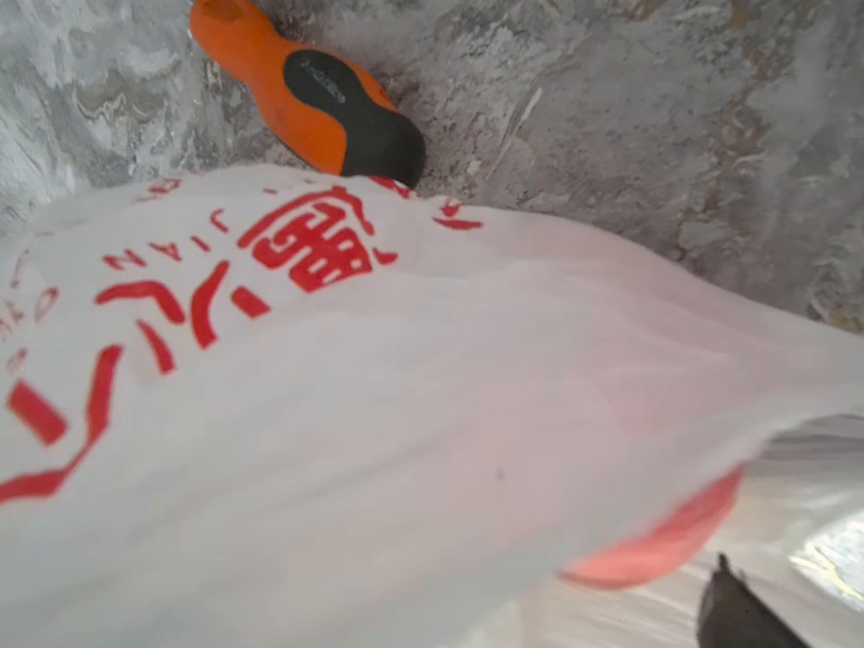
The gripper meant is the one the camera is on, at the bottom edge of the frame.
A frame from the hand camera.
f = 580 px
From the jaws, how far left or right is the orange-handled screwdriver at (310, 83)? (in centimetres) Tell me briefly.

Something like 4.5 centimeters to the left.

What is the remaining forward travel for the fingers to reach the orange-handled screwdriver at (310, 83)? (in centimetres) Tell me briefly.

Approximately 11.7 centimeters.

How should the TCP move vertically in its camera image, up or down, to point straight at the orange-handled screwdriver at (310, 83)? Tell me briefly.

Go up to aim at the orange-handled screwdriver at (310, 83).

